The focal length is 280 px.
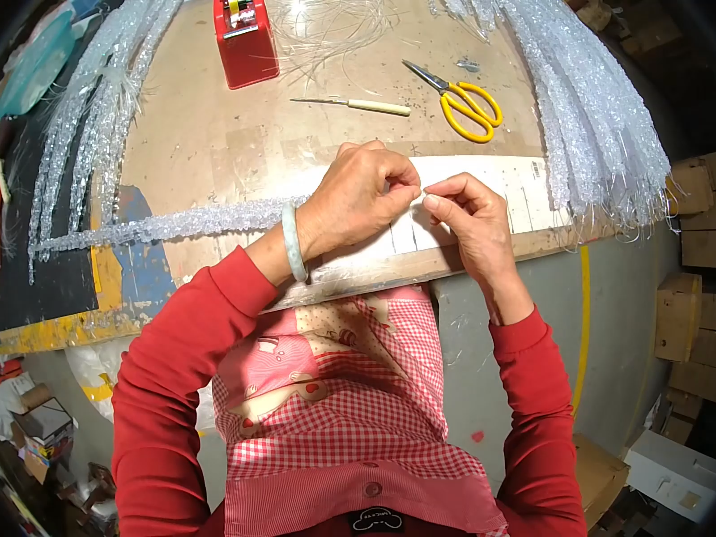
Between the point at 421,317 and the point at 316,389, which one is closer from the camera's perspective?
the point at 316,389

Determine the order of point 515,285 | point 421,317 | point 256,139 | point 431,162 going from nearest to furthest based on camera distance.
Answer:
point 515,285, point 256,139, point 431,162, point 421,317

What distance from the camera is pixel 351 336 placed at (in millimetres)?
458

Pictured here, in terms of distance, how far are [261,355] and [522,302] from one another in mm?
350

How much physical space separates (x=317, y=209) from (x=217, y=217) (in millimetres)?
119

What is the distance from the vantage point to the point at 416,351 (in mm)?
474

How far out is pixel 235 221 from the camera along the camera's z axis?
0.263m

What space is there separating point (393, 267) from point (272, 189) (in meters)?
0.165

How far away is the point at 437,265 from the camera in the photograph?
322 millimetres

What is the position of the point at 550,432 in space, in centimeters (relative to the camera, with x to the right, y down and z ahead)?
(21.6, 18.2, 21.0)

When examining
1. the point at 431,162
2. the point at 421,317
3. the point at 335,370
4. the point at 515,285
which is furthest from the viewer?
the point at 421,317

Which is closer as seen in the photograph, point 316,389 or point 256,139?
point 256,139

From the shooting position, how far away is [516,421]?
282 millimetres

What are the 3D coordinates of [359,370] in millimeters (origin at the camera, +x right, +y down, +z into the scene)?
(3, 151, 387)

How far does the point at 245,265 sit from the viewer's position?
0.206 m

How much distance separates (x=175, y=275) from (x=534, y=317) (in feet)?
1.354

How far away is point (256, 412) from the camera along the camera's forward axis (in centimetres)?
32.5

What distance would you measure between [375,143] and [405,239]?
11.6 cm

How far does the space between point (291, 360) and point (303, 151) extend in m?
0.278

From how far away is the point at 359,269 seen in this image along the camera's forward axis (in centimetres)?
30.7

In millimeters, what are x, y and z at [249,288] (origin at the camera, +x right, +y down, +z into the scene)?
(-86, 15, 206)

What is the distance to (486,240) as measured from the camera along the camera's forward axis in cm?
24.1

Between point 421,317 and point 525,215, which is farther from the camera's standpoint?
point 421,317
